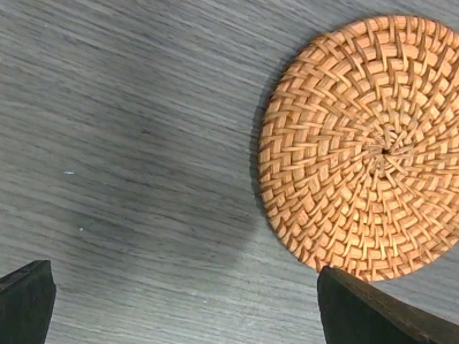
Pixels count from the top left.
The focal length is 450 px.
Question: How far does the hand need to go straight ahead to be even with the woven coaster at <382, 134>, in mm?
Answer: 58mm

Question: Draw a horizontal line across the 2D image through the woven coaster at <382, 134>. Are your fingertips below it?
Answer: yes

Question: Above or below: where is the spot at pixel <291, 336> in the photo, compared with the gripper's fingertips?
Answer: below

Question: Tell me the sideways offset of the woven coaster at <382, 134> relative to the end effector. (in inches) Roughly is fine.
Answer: 3in to the right

